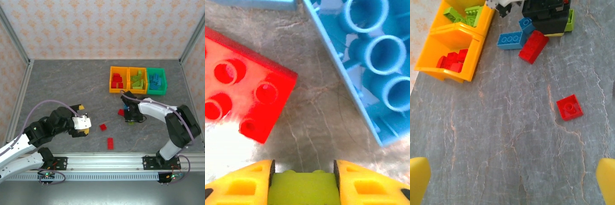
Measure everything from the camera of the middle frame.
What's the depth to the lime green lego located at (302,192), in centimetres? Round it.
about 7 centimetres
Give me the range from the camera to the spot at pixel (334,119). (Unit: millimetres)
about 93 millimetres
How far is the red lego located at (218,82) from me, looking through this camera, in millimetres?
about 64 millimetres
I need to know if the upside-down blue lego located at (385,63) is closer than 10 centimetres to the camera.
yes
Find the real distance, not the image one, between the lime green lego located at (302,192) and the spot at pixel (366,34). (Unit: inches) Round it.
about 3 inches
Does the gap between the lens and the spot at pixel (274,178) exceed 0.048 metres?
yes
